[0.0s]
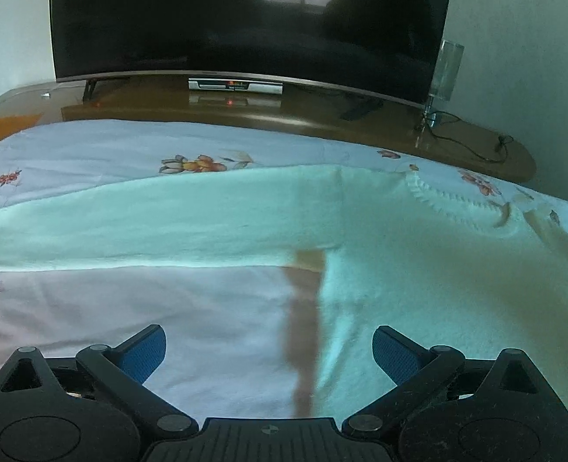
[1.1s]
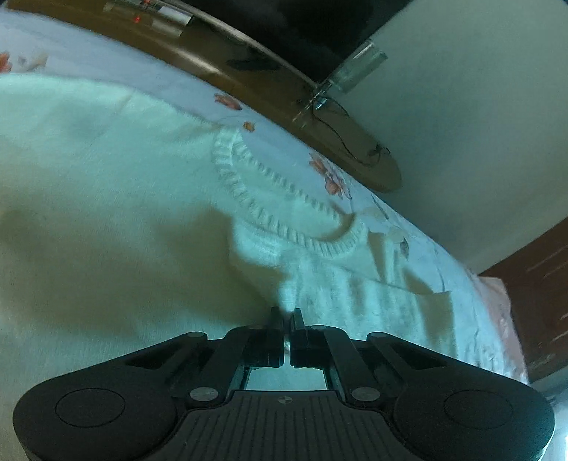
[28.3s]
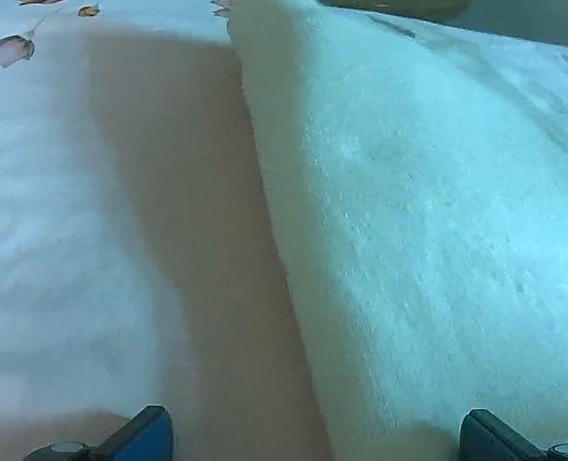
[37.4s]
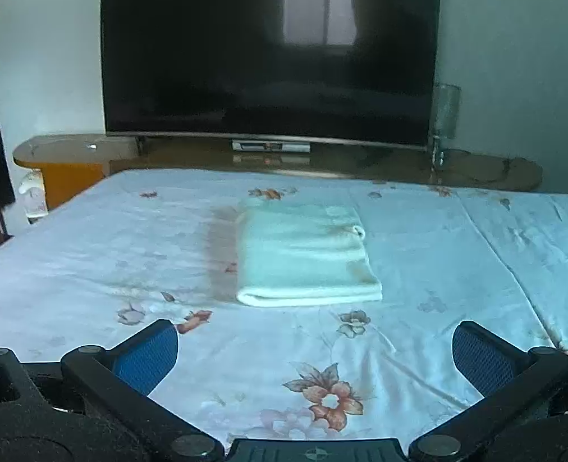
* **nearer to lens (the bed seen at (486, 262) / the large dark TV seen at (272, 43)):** The bed
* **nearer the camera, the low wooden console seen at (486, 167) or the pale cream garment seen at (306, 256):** The pale cream garment
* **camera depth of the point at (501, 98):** 1451 mm
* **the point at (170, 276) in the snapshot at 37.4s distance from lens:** 547 mm
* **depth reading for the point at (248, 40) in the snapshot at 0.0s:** 749 mm
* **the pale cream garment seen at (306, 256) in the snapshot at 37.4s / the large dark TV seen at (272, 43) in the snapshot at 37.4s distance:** 939 mm
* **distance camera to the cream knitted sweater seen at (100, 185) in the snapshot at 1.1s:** 112 mm
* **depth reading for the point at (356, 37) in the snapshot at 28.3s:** 250 mm
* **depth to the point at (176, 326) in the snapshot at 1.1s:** 107 mm
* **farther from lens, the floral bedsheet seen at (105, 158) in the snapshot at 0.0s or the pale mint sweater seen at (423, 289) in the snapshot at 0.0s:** The floral bedsheet
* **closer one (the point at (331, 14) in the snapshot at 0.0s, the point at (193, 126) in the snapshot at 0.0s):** The point at (193, 126) in the snapshot at 0.0s
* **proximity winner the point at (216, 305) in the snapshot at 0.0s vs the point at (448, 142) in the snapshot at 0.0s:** The point at (216, 305) in the snapshot at 0.0s
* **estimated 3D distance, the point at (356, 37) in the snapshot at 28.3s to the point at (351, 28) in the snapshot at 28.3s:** 8 mm
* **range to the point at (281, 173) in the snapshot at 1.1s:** 228 mm
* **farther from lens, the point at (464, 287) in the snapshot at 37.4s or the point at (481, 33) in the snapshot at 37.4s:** The point at (481, 33) in the snapshot at 37.4s
